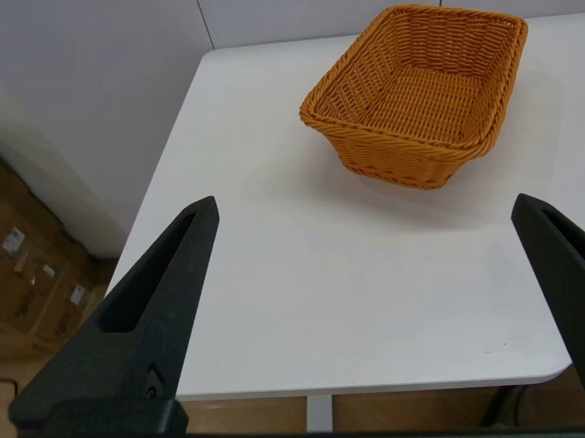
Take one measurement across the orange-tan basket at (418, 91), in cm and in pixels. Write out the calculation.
Real size ≈ 19.7 cm
Edge pixels: (331, 68), (505, 113)
Apparent size = √((505 − 331)² + (113 − 68)²) = 180 px
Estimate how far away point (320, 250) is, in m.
0.396
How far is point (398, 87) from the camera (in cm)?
55.0
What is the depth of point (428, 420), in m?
0.895
